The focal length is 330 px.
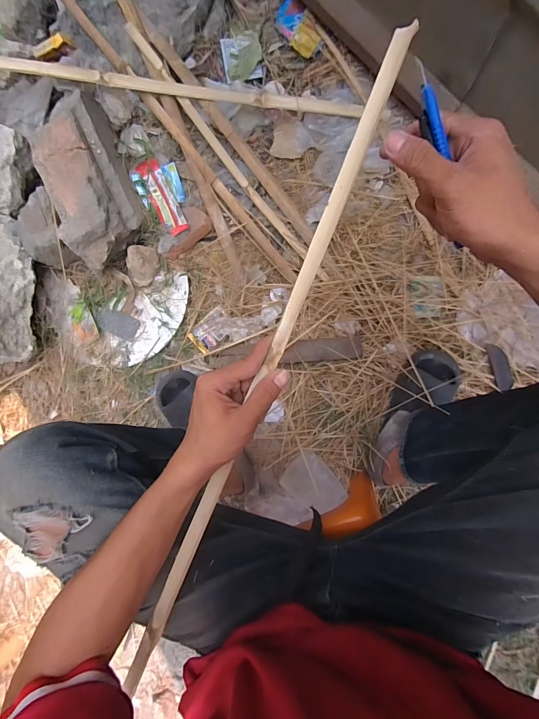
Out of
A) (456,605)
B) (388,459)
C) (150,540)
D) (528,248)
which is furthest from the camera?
(388,459)

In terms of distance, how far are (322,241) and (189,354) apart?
0.56 m

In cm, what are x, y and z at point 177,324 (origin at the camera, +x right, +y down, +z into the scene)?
(-22.9, -8.6, 81.4)

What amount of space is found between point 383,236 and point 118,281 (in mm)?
640

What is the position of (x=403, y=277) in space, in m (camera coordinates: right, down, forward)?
(0.296, -0.180, 0.727)

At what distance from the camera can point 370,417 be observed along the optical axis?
763 millimetres

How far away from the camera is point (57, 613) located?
31.0cm

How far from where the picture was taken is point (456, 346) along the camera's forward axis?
2.396 ft

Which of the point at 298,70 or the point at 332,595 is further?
the point at 298,70

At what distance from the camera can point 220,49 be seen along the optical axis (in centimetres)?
80.1

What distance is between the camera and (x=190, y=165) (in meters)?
0.76

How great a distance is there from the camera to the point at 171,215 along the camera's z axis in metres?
0.78

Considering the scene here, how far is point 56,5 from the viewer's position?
2.635ft

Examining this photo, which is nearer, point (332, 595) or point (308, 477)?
point (332, 595)

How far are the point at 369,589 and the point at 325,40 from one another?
3.572 ft

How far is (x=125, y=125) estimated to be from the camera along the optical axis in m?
0.77

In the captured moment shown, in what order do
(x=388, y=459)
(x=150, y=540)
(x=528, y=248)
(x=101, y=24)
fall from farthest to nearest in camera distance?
(x=101, y=24) → (x=388, y=459) → (x=150, y=540) → (x=528, y=248)

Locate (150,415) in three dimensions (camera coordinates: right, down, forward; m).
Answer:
(-0.304, 0.144, 0.841)

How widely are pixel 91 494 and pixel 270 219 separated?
0.68 metres

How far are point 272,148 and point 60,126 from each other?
17.96 inches

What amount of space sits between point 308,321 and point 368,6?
0.63 meters

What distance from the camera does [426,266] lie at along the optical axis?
74.6 cm

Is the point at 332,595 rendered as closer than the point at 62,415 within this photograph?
Yes
